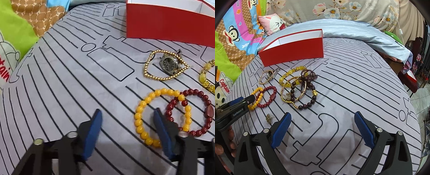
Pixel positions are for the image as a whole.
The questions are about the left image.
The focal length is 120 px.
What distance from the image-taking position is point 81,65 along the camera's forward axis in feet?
0.576

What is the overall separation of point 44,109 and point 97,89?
0.244ft

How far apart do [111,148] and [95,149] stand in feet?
0.053

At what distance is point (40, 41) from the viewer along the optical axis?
24.0 cm

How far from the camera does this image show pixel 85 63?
0.581 ft

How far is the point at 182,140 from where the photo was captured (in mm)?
64

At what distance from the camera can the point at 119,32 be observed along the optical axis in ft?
0.725

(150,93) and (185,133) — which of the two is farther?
(150,93)

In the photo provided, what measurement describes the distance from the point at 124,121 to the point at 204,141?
8.0 centimetres

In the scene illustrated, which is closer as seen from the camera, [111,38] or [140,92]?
[140,92]

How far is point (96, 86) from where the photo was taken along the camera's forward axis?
151mm

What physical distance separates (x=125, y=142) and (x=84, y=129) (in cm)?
4.5

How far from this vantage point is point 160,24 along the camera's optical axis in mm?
170

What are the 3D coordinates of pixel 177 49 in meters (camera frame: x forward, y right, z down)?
(0.175, 0.117, -0.065)

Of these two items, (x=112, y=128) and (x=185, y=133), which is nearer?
(x=185, y=133)

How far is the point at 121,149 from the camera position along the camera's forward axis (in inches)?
4.17

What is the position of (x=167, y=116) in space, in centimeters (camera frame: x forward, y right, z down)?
(11.5, 6.2, 3.1)
